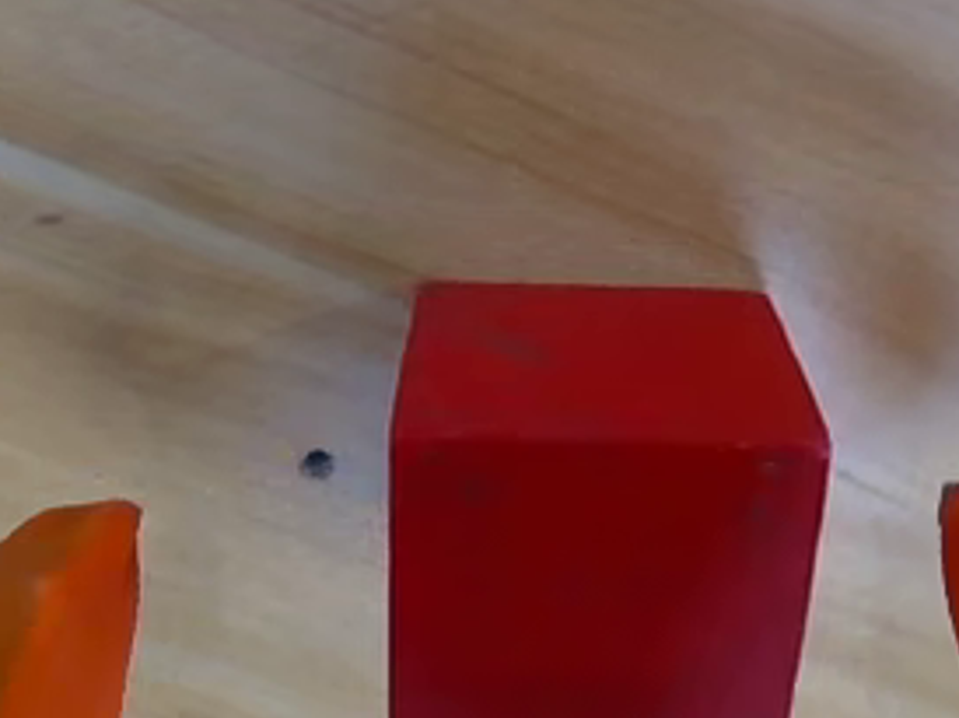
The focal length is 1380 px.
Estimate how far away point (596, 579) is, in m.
0.129
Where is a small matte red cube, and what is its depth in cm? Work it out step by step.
Position in the image: (610, 457)
Endpoints: (389, 528), (816, 543)
Size in the image = sqrt((816 - 389)**2 + (543 - 528)**2) = 427 px
True size ~ 3.9 cm
Depth = focal length * true size / size in the image = 1380 * 3.9 / 427 = 12.6 cm
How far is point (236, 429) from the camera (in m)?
0.169
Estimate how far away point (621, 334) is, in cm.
14.5
